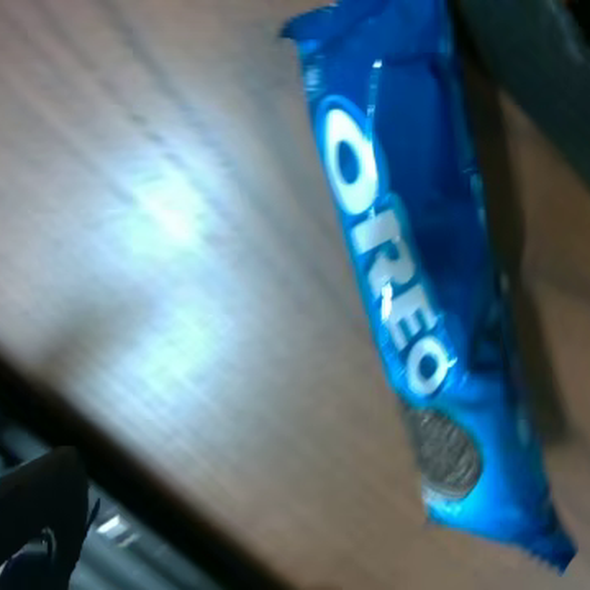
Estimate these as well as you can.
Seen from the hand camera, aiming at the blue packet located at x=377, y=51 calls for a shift up.
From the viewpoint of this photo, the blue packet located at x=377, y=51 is 137 mm away.
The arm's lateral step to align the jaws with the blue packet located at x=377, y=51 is 10 mm to the right.
